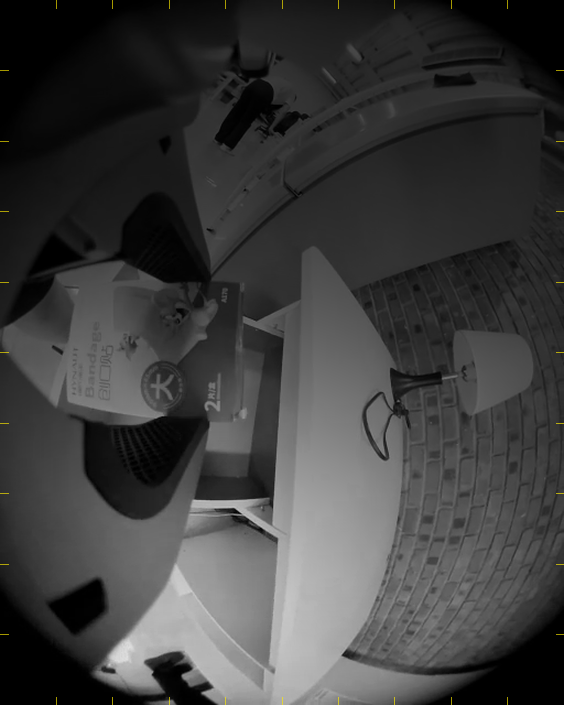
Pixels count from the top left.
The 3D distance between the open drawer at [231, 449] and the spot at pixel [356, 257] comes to 72.8 cm.
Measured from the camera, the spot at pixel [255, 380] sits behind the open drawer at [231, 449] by 7.4 cm.
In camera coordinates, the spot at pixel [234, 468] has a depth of 28.0 cm.
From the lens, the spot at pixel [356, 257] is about 56.7 cm away.
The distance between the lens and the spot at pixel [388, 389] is 35.9 cm.
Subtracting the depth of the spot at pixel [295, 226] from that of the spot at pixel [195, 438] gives -40.5 cm.
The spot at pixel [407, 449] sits 47.0 cm from the camera.
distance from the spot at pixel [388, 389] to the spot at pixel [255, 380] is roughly 31.7 cm
